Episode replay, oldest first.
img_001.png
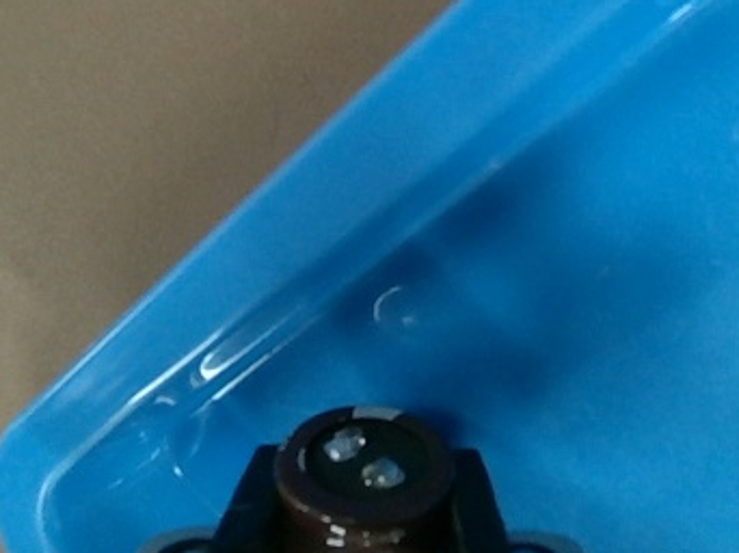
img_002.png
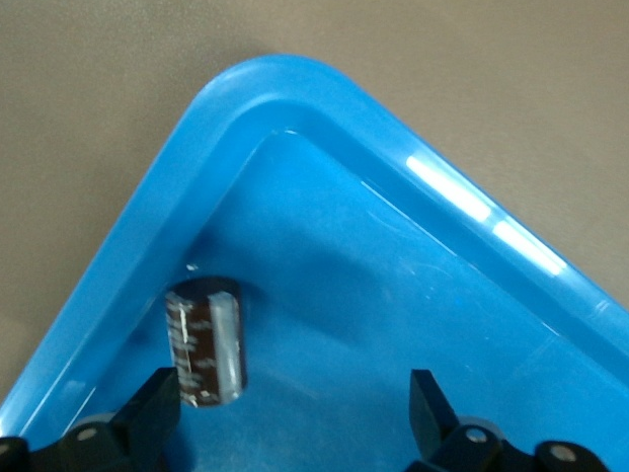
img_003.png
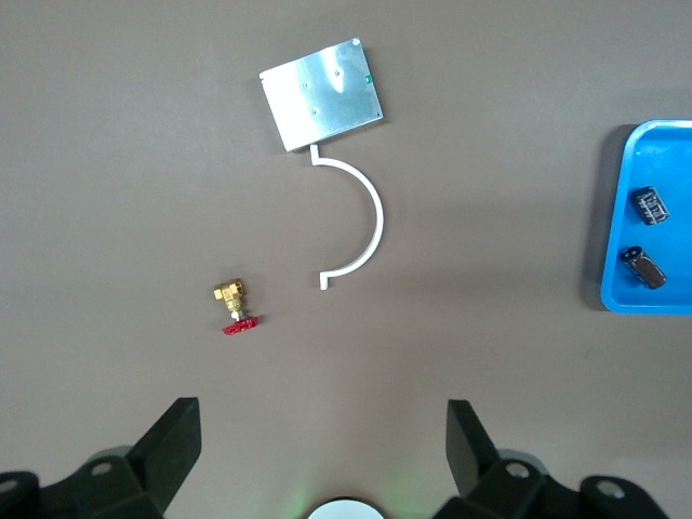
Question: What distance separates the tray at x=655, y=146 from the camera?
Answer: 56.5 centimeters

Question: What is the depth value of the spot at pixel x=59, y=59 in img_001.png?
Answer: 15.8 centimeters

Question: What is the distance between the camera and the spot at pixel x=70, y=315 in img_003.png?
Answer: 62.5 centimeters

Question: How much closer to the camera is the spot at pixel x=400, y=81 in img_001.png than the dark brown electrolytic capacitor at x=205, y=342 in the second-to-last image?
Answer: 4.1 centimeters

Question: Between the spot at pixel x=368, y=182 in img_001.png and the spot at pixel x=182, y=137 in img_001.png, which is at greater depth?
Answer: the spot at pixel x=182, y=137 in img_001.png

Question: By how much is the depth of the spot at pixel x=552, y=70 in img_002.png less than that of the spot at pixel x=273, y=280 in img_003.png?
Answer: 46.0 centimeters

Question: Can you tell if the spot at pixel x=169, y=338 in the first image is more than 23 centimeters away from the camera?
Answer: no

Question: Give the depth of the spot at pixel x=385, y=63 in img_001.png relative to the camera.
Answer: 13.8 centimeters

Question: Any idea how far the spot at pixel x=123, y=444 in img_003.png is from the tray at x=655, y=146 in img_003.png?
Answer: 91.5 centimeters

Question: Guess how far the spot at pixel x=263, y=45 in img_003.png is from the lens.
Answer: 53.7 centimeters

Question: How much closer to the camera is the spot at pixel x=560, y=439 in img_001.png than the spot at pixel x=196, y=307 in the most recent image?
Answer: 46.6 centimeters

